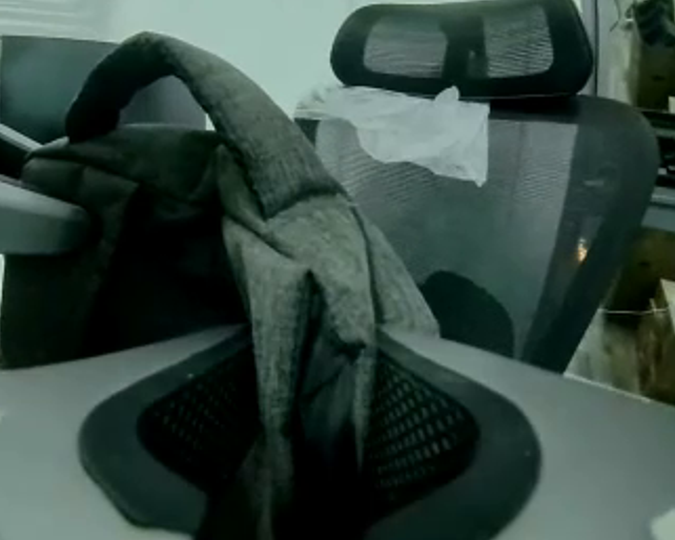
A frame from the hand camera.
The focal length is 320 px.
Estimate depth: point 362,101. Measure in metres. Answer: Point 362,101 sits about 0.406 m away.
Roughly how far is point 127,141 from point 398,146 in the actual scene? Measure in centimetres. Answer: The distance is about 35.1 cm.
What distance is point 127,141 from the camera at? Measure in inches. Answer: Estimated at 4.5 in.
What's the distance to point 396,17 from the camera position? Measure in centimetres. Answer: The depth is 37.0 cm.
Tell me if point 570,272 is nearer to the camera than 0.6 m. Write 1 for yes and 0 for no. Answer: 1
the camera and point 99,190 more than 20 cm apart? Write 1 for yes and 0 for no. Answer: 0
